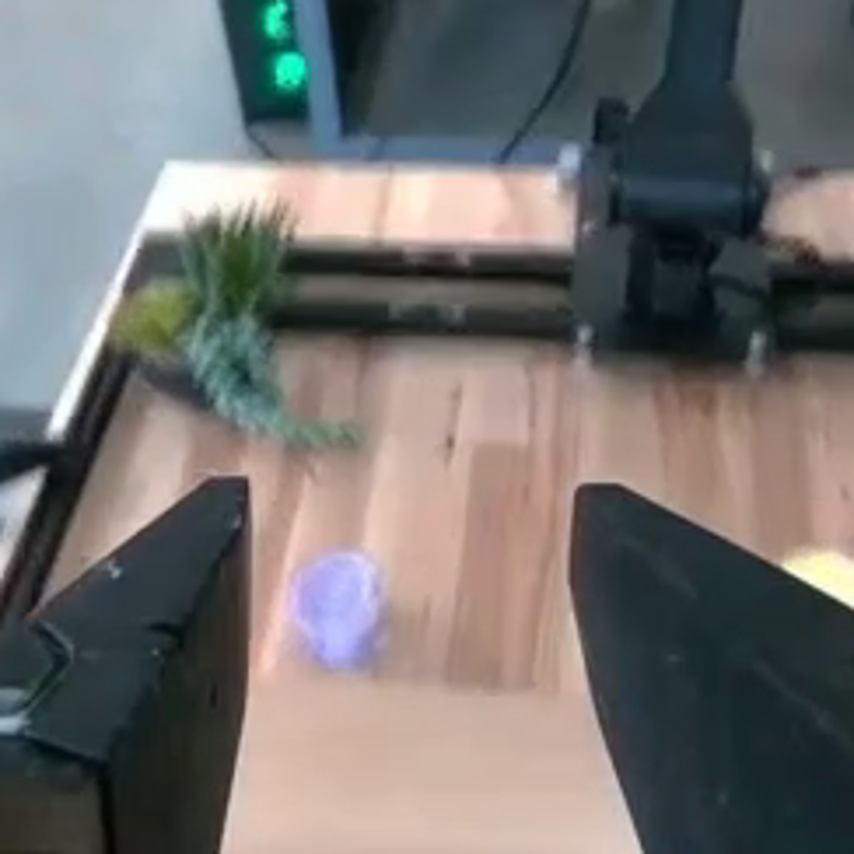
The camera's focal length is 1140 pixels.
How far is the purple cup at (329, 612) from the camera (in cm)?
61.2
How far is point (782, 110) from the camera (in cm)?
228.6
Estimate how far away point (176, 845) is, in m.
0.074
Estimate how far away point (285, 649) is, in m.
0.629
